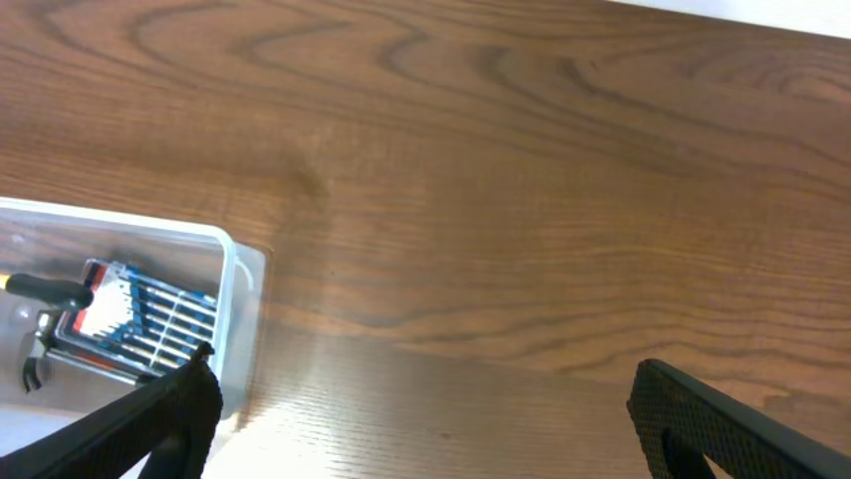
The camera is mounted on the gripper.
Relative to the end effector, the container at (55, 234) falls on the left.
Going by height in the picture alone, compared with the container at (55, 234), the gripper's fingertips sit lower.
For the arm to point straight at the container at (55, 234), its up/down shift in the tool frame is 3 inches down.
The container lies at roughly 15 inches from the camera.
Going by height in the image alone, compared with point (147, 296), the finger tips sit lower.
